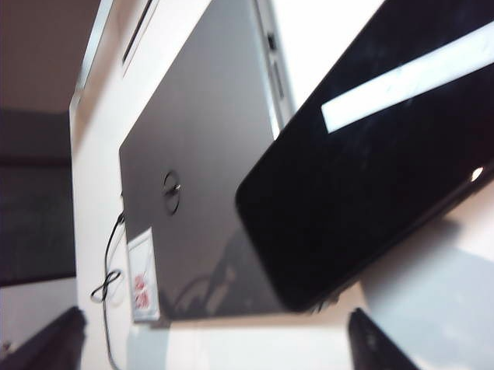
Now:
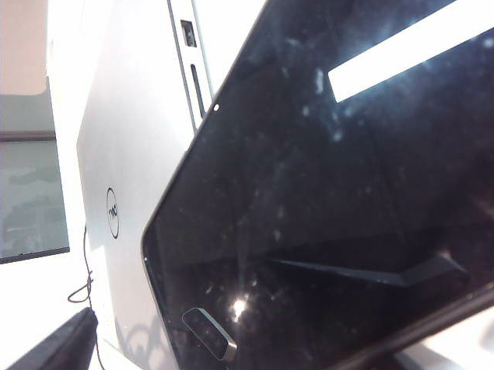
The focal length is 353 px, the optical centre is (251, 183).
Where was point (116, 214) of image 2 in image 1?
[176, 192]
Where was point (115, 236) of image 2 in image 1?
[172, 212]
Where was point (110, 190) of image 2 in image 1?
[170, 173]
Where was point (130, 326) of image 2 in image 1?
[182, 285]
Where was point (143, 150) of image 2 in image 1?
[220, 129]
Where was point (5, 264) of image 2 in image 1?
out of view
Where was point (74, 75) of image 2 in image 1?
[113, 93]
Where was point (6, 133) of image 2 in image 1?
[3, 159]
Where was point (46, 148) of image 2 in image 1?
[41, 176]
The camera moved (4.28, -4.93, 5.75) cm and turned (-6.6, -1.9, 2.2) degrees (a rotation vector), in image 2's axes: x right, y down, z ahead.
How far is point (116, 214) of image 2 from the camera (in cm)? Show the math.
Same point in image 1: (176, 192)
Lens distortion: small
Without the rotation = (176, 192) rotated by (6.6, 1.9, -2.2) degrees = (188, 154)
Shift in x = 188 − 116 = 72 px
Pixels from centre = 188 − 251 = -63 px
Depth = (focal length × move right − pixels from centre × move ahead) ÷ shift = (353 × 4.28 − (-63) × 5.75) ÷ 72 = (1510.84 − (-362.25)) ÷ 72 = 1873.09 ÷ 72 = 26.0 cm
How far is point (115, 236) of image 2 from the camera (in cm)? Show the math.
Same point in image 1: (172, 212)
Lens distortion: small
Without the rotation = (172, 212) rotated by (6.6, 1.9, -2.2) degrees = (185, 174)
Shift in x = 185 − 115 = 70 px
Pixels from centre = 185 − 251 = -66 px
Depth = (focal length × move right − pixels from centre × move ahead) ÷ shift = (353 × 4.28 − (-66) × 5.75) ÷ 70 = (1510.84 − (-379.5)) ÷ 70 = 1890.34 ÷ 70 = 27.0 cm
